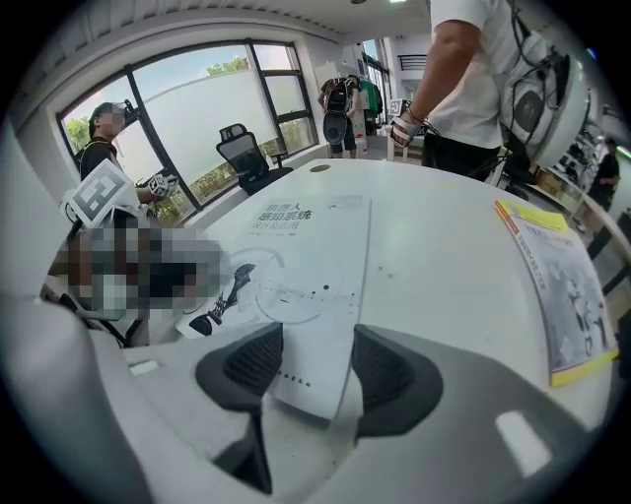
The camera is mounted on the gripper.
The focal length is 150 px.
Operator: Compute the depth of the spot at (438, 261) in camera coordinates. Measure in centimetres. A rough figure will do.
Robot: 12 cm
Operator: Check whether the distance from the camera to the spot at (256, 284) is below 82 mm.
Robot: no
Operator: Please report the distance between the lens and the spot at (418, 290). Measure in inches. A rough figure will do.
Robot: 4 in
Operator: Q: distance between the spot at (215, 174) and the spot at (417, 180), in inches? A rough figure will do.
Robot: 90 in
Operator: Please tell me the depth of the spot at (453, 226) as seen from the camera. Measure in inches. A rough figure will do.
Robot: 6 in
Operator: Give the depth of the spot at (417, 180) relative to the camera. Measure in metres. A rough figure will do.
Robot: 0.24 m
